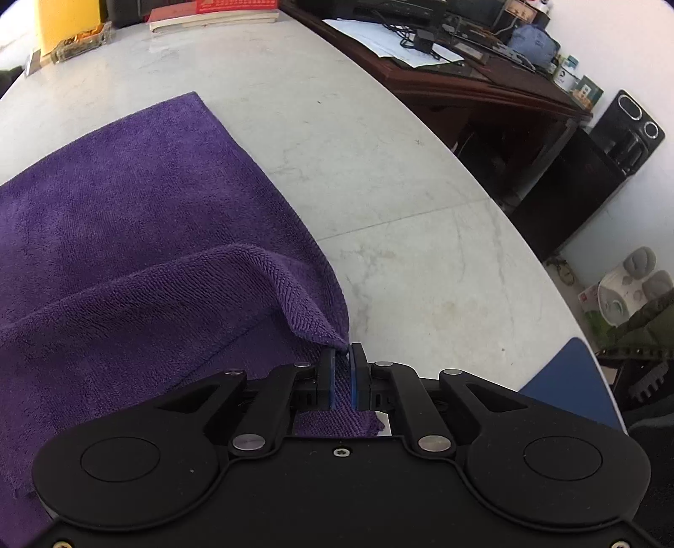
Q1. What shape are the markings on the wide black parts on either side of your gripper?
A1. They are round, like circles.

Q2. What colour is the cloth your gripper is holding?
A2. Purple.

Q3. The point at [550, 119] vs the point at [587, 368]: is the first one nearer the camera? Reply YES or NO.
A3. NO

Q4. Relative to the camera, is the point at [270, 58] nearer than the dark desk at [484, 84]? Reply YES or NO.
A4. YES

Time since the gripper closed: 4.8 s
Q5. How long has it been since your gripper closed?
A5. It has been 4.8 seconds since my gripper closed.

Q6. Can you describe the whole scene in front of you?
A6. My black gripper is at the edge of a pale, marble-like tabletop, pinching a folded cloth. Behind it is a dark wooden desk cluttered with papers, cables and other items. A black appliance and some other things stand by a white wall on the right.

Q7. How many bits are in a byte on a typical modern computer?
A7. Eight bits.

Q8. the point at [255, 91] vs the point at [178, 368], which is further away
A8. point at [255, 91]

